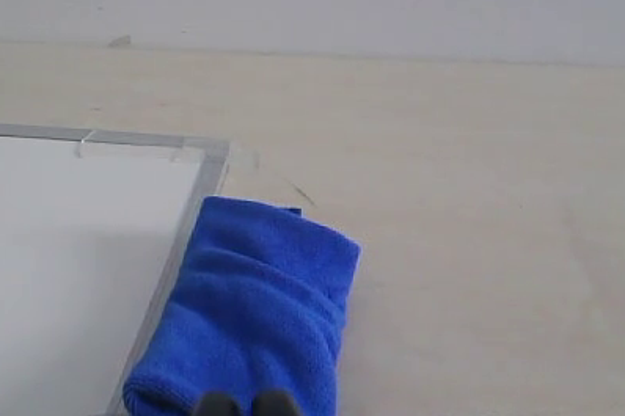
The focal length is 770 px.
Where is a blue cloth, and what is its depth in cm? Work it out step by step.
Position in the image: (253, 314)
Edge pixels: (159, 324), (339, 349)
Apparent span = √((339 - 159)² + (349 - 324)²) = 182 px
Real span ≈ 8.2 cm
Distance from the camera = focal length · real span / apparent span = 770 · 8.2 / 182 = 34.7 cm
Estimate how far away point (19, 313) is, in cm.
39.6
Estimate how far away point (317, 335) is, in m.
0.342
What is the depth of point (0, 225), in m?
0.463
